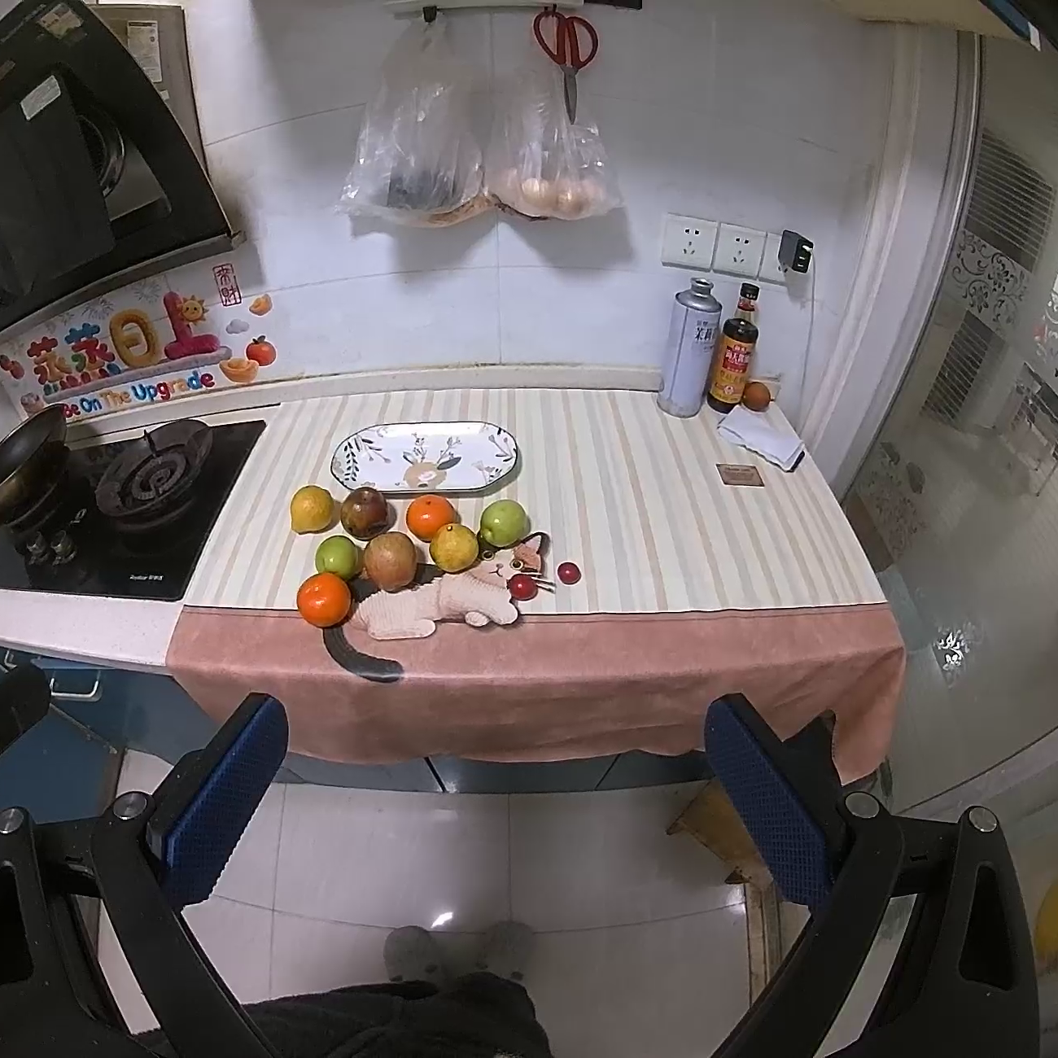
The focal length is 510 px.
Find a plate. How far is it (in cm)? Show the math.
Location: (495, 471)
Edge pixels: (330, 459), (518, 459)
Span in pixels = 518 - 330 = 188 px
Real span ~ 28.6 cm
Distance from the camera = focal length * real span / span in pixels = 510 * 28.6 / 188 = 77.6 cm
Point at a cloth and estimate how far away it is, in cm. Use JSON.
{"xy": [662, 522], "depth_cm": 66.9}
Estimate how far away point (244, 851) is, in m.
1.024
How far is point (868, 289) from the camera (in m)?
0.557
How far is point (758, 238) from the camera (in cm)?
62.5
